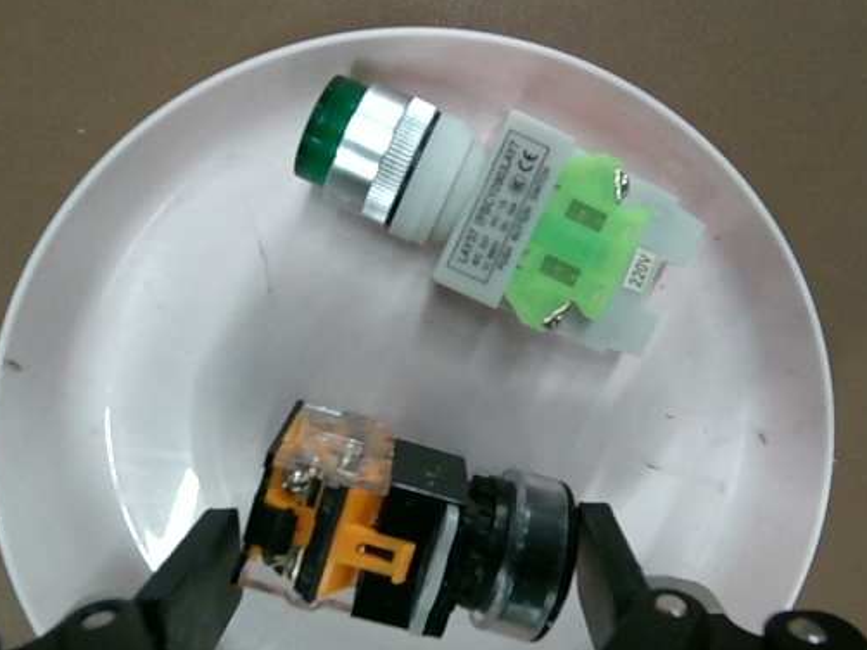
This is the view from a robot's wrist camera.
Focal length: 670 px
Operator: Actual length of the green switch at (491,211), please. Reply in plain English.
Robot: I'd say 3.1 in.
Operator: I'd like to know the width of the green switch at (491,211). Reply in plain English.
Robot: Approximately 1.4 in.
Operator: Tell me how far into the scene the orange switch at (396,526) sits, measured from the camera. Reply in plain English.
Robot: Somewhere near 5.0 in.
